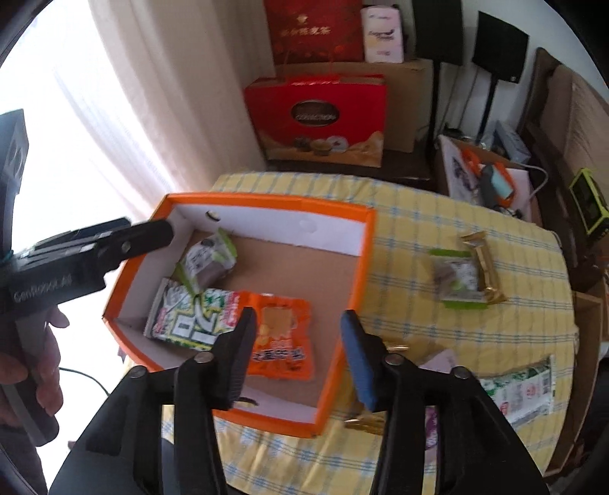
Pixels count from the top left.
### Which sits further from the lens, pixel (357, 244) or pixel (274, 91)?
Pixel (274, 91).

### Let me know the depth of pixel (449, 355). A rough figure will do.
About 157 mm.

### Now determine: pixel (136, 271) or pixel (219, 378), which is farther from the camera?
Pixel (136, 271).

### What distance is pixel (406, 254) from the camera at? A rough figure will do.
About 242 mm.

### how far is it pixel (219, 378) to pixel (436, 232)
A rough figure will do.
About 273 mm.

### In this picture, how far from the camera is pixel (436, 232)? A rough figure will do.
About 248 mm.

